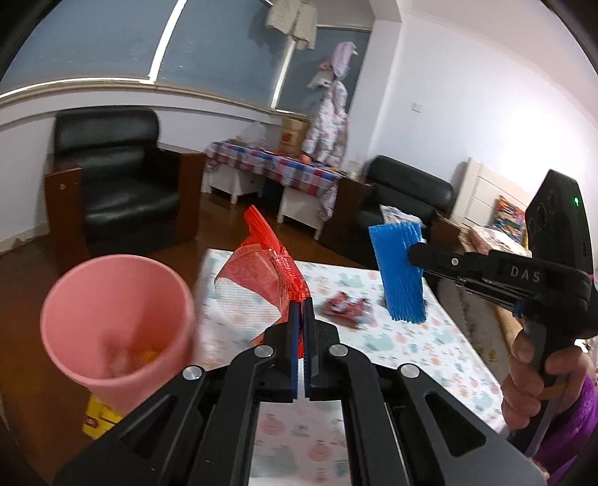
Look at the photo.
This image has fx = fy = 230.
Prompt: Which one is more distant from the lens: point x=473, y=117 or the floral tablecloth table near x=403, y=344?
Response: point x=473, y=117

Prompt: The pink bin near x=115, y=321 vs point x=333, y=91, which is nearer the lens?
Response: the pink bin near x=115, y=321

Prompt: what's the real distance the red plastic bag near x=261, y=268 to the floral tablecloth table near x=403, y=344
No need to be exact.
Response: 0.3 metres

Prompt: is the red plastic bag near x=261, y=268 more distant from the lens than the checked side table near x=276, y=168
Response: no

Prompt: Say whether point x=389, y=320 is located less than 0.7 metres from the camera that shot this.
Response: yes

